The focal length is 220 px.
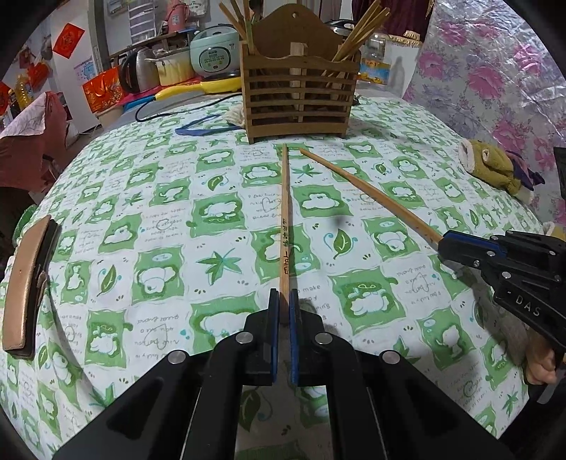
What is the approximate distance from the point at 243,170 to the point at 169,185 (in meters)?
0.080

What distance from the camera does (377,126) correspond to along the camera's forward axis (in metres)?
0.316

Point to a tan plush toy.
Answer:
(491, 166)

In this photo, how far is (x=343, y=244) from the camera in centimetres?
16.1

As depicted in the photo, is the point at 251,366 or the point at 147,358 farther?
the point at 147,358

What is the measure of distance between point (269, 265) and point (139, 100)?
917mm

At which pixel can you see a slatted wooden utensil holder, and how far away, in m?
(298, 92), 0.220 m

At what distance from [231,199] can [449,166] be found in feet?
1.094

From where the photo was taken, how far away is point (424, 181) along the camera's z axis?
22.2cm

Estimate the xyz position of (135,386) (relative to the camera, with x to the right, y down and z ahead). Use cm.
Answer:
(-4.9, 4.8, 4.7)

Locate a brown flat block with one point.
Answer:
(26, 283)

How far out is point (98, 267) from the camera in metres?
0.134

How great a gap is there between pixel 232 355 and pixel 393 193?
0.693 ft

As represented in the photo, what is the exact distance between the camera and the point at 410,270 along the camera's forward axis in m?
0.148

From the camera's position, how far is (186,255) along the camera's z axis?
0.149 m

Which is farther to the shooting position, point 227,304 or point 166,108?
point 166,108

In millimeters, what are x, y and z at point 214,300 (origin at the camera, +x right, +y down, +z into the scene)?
(-44, 37, 130)

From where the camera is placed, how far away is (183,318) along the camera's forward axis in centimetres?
11.9

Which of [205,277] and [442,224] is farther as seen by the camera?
[442,224]

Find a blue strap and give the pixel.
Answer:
(197,132)

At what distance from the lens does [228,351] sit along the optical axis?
71 millimetres
